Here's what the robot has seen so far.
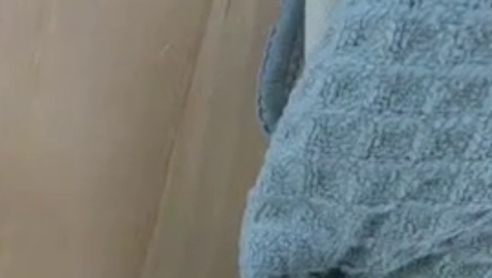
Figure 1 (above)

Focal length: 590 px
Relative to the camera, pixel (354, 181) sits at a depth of 9 centimeters.
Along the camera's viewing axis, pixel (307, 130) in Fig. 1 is 9 centimeters out.
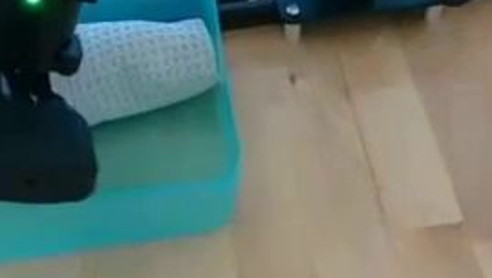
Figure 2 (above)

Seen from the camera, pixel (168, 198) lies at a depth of 32 centimeters.
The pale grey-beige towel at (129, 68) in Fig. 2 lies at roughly 38 centimeters from the camera.
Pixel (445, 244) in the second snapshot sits 35 centimeters from the camera.
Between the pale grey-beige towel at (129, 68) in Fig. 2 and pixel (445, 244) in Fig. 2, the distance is 22 centimeters.
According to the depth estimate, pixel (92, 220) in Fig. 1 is 10 centimeters from the camera.
